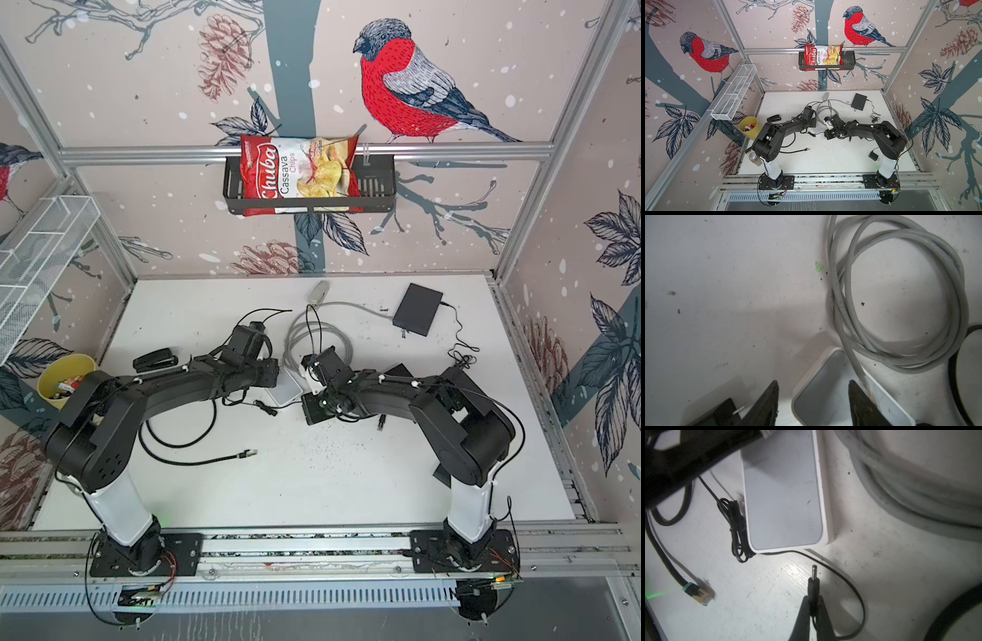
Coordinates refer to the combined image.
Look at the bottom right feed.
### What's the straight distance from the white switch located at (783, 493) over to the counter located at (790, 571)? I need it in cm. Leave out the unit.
6.5

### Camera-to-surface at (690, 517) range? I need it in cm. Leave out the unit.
17.5

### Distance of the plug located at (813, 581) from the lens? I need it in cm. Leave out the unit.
8.4

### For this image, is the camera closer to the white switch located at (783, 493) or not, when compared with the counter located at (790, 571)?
yes

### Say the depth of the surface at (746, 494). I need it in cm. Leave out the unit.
10.1

